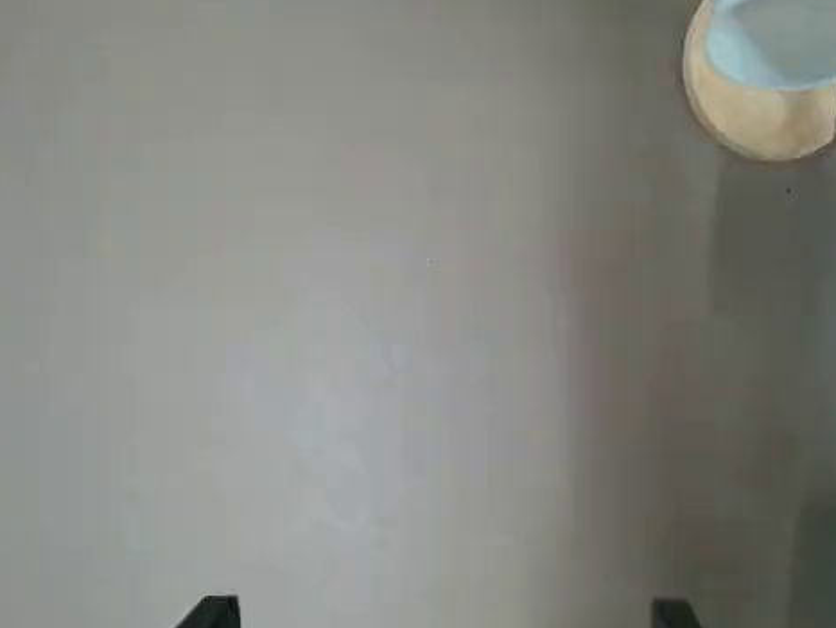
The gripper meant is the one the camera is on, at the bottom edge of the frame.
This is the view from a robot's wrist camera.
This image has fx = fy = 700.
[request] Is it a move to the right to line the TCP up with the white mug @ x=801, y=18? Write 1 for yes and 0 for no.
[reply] 1
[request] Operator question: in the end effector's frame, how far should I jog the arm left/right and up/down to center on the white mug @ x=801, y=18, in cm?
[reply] 17.0 cm right and 21.5 cm up.
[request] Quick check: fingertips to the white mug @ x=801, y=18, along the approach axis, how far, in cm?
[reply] Approx. 24.2 cm.
